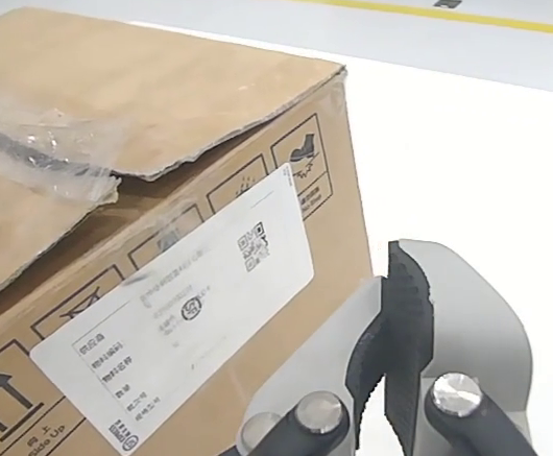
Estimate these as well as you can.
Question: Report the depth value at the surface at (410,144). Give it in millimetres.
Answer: 484 millimetres

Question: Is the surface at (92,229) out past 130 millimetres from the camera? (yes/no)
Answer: Yes

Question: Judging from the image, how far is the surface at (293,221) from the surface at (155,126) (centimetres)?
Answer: 7.4 centimetres

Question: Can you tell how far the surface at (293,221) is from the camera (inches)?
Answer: 10.2 inches

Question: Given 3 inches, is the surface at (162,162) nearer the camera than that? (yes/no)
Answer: No

